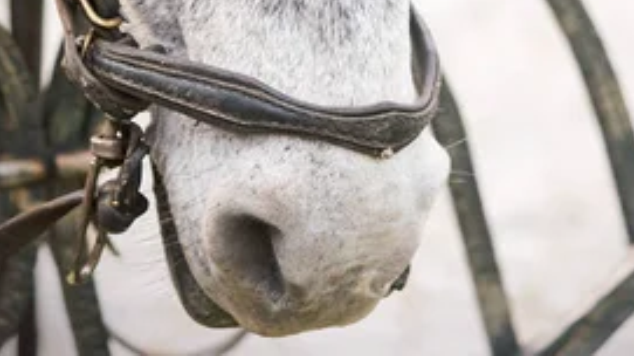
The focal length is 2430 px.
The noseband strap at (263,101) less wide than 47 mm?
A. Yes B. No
A.
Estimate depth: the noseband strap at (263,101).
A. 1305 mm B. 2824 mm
A.
